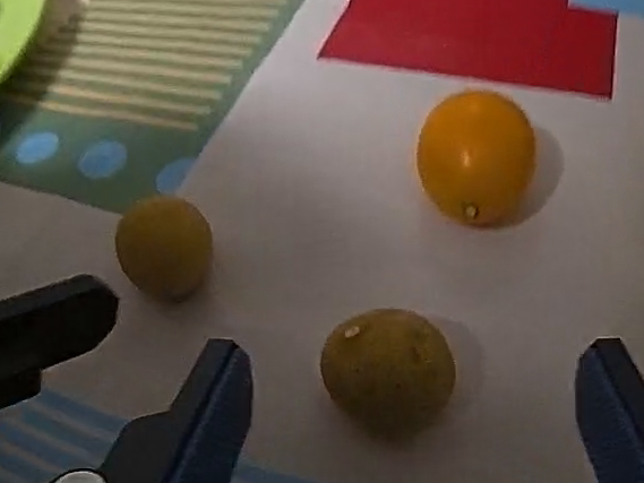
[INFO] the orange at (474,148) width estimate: 31 mm
